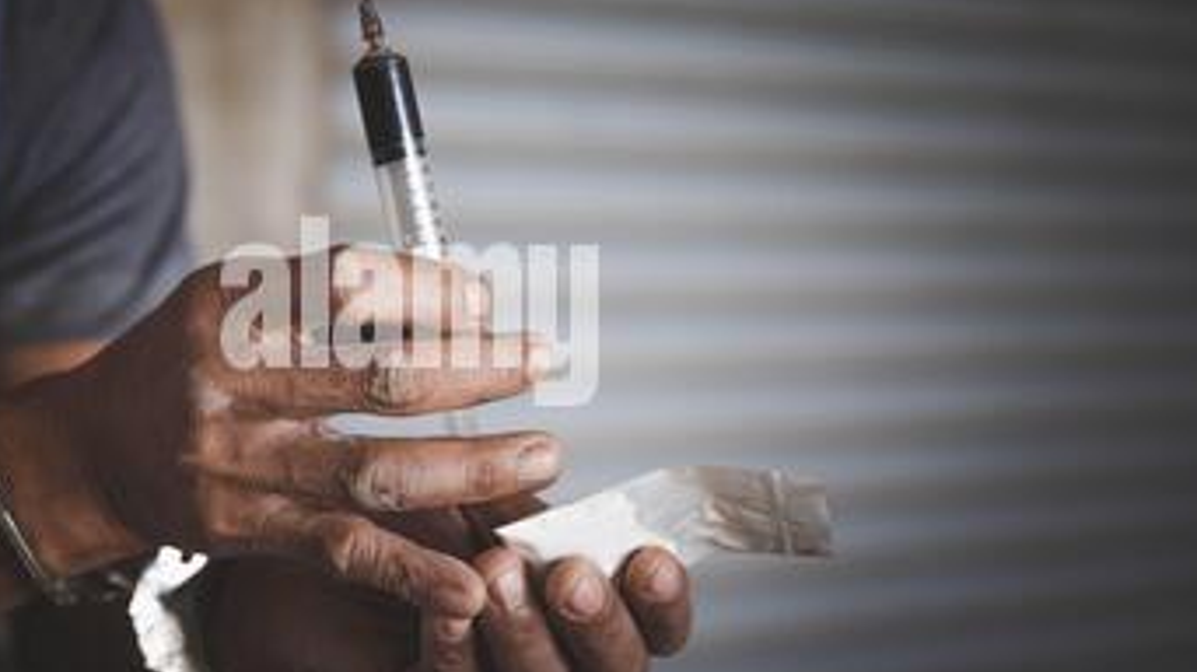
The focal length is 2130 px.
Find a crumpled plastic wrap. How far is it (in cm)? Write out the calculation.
Position in the image: (684, 519)
Edge pixels: (498, 533), (827, 505)
Span in pixels = sqrt((827 - 498)^2 + (533 - 505)^2) = 330 px
Real span: about 10.2 cm
Depth = focal length * real span / span in pixels = 2130 * 10.2 / 330 = 65.8 cm
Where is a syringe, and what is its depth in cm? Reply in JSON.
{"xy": [400, 152], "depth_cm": 68.9}
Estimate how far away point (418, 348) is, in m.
0.636
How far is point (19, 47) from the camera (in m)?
0.921
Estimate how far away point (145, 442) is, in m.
0.675
